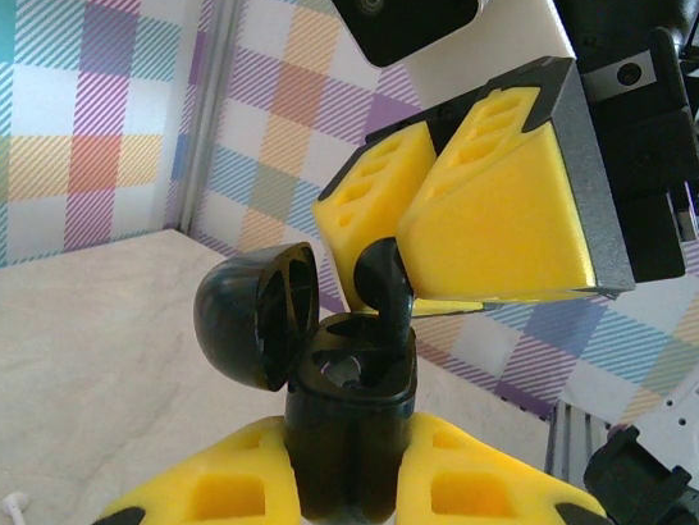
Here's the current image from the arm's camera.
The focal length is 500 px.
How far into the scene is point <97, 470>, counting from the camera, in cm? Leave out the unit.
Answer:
42.0
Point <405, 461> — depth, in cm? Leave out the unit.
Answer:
7.1
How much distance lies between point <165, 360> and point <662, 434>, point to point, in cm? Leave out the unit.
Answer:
49.9
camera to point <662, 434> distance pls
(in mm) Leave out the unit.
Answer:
410
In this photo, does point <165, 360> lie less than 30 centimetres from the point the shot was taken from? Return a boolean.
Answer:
False
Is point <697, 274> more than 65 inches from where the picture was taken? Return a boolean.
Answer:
False
